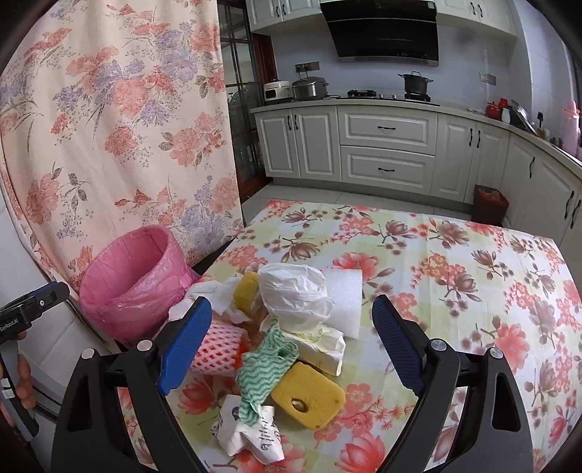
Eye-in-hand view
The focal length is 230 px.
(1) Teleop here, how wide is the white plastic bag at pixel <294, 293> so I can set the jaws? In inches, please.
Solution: 2.5in.
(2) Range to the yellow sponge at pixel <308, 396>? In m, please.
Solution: 0.180m.
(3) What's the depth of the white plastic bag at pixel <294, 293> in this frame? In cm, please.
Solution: 20.1cm.
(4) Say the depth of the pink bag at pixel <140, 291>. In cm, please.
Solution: 26.8cm.
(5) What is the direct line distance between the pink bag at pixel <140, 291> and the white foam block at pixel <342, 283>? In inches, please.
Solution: 11.1in.
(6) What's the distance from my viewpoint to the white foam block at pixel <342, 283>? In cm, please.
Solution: 25.3cm.
